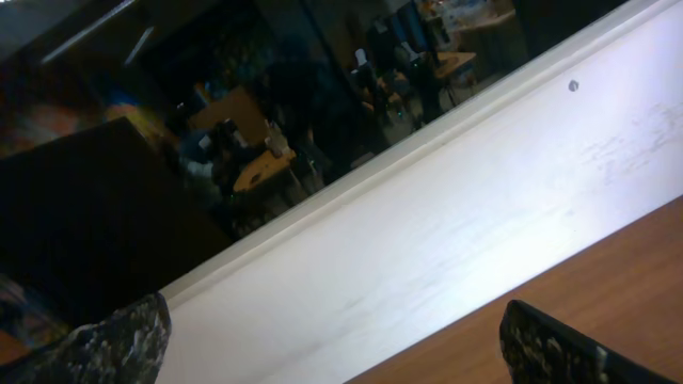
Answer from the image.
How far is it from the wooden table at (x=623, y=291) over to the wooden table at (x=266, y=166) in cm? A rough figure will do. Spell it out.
two hundred twenty-two centimetres
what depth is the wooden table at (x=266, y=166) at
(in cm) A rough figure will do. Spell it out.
two hundred fifty-three centimetres
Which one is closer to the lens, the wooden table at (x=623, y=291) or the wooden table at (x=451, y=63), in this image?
the wooden table at (x=623, y=291)
